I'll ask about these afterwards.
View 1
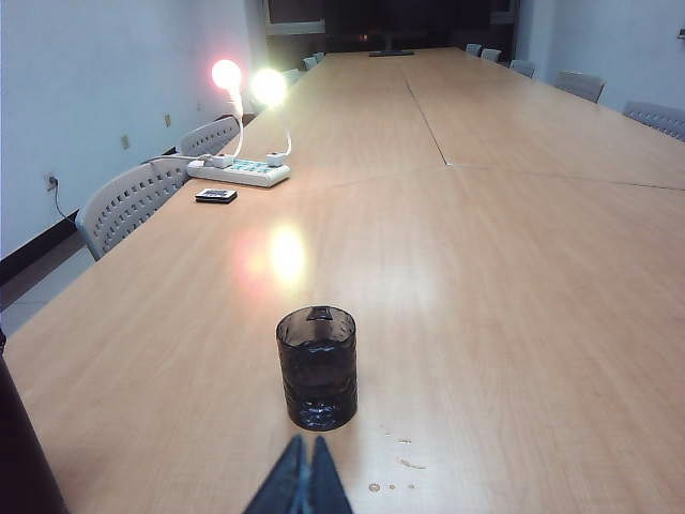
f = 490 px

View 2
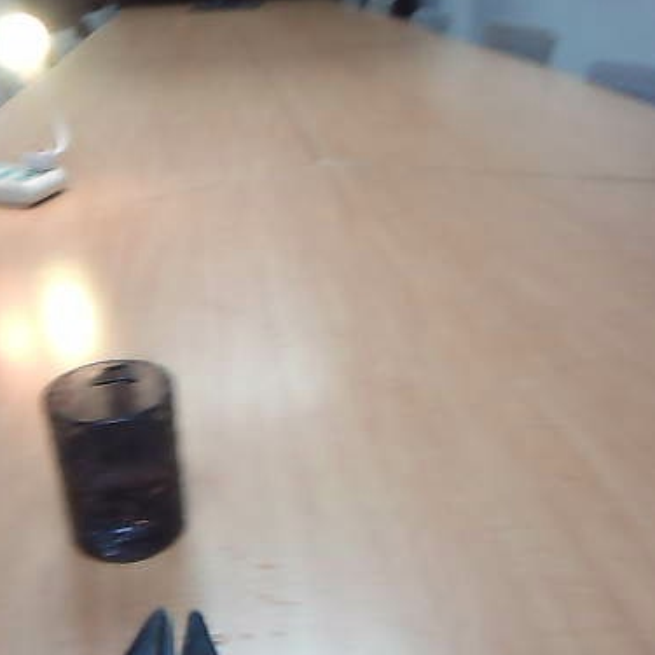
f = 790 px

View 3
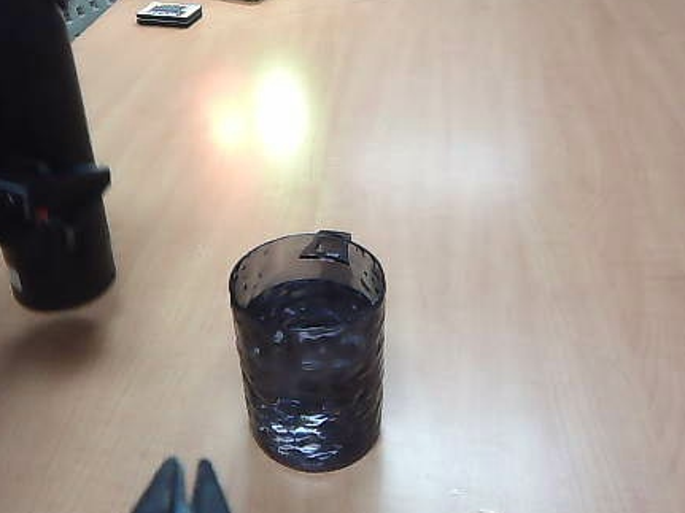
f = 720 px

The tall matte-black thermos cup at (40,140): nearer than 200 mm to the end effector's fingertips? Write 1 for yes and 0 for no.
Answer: 0
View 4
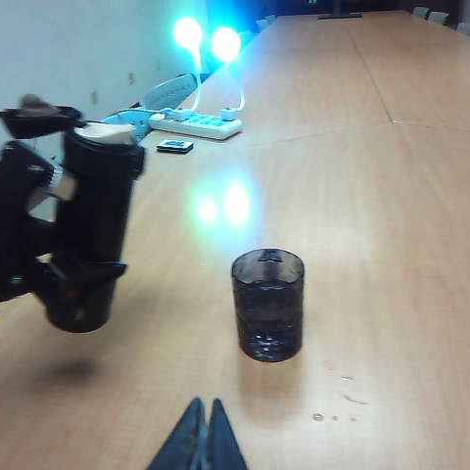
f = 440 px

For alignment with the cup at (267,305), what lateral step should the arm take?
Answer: Right by 27 mm
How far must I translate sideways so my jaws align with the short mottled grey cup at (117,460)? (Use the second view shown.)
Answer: Left by 66 mm
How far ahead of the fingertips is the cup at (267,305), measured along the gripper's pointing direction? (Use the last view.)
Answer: 277 mm
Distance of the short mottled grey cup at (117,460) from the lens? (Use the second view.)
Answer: 442 mm
